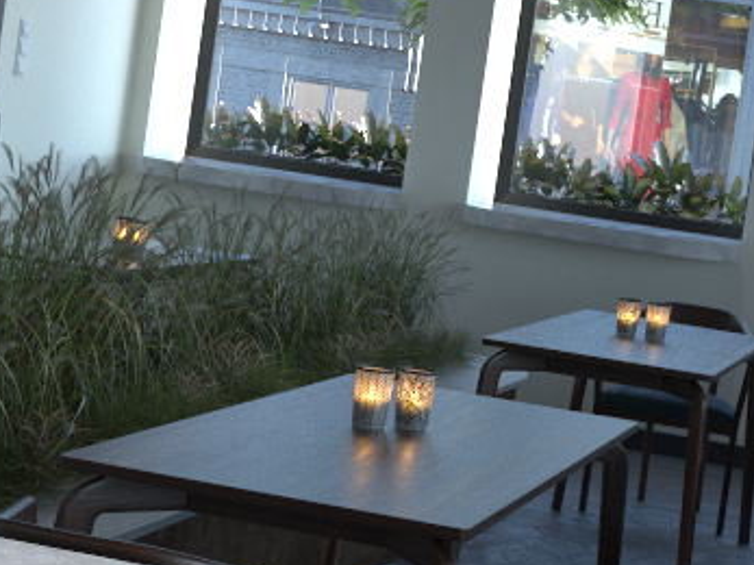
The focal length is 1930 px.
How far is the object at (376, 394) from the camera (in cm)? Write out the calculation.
Edge pixels: (375, 365), (370, 432)
Actual size ≈ 13.4 cm
Size in pixels = sqrt((375 - 370)^2 + (432 - 365)^2) = 67 px
Distance from the camera = focal length * actual size / size in pixels = 1930 * 13.4 / 67 = 386.0 cm
